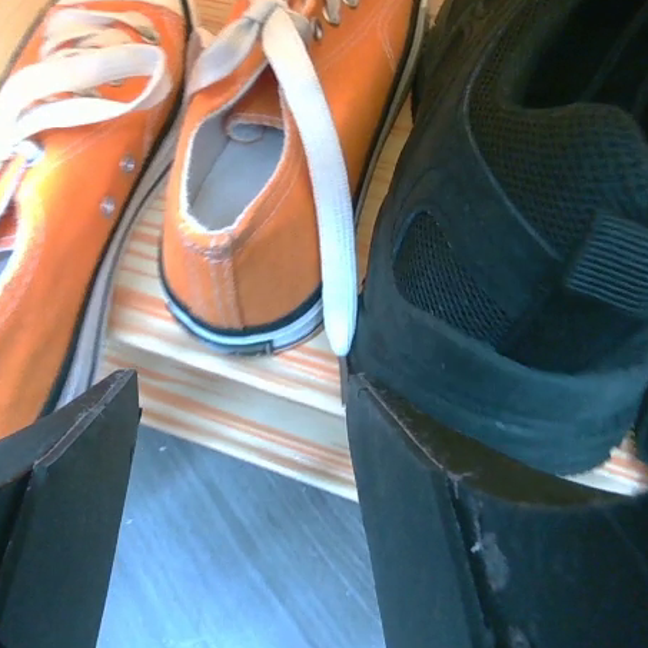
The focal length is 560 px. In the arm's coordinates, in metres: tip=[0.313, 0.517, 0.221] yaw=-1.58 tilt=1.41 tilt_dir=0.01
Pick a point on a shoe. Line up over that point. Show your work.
Shoe: pixel (32, 188)
Going straight down, the gripper lands at: (277, 522)
Error right in the picture ≈ -0.062 m
Error up in the picture ≈ 0.057 m
Picture right, in the arm's axes = (cos(yaw), sin(yaw)) = (cos(-1.58), sin(-1.58)) = (-0.009, -1.000)
Picture up, in the arm's axes = (-sin(yaw), cos(yaw)) = (1.000, -0.009)
Move = error right · picture right + error up · picture up = -0.062 · (-0.009, -1.000) + 0.057 · (1.000, -0.009) = (0.058, 0.061) m
Goal = tip + move = (0.313, 0.517) + (0.058, 0.061) = (0.371, 0.578) m
Distance to move = √(0.058² + 0.061²) = 0.084 m
Lined up before the move (within 0.02 m)? 0.084 ≥ 0.02, so no
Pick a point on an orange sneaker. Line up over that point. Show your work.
Orange sneaker: pixel (299, 89)
Going straight down, the gripper lands at: (277, 522)
Error right in the picture ≈ 0.019 m
Error up in the picture ≈ 0.088 m
Picture right, in the arm's axes = (cos(yaw), sin(yaw)) = (cos(-1.58), sin(-1.58)) = (-0.009, -1.000)
Picture up, in the arm's axes = (-sin(yaw), cos(yaw)) = (1.000, -0.009)
Move = error right · picture right + error up · picture up = 0.019 · (-0.009, -1.000) + 0.088 · (1.000, -0.009) = (0.088, -0.020) m
Goal = tip + move = (0.313, 0.517) + (0.088, -0.020) = (0.401, 0.497) m
Distance to move = √(0.088² + (-0.020)²) = 0.090 m
Lined up before the move (within 0.02 m)? 0.090 ≥ 0.02, so no
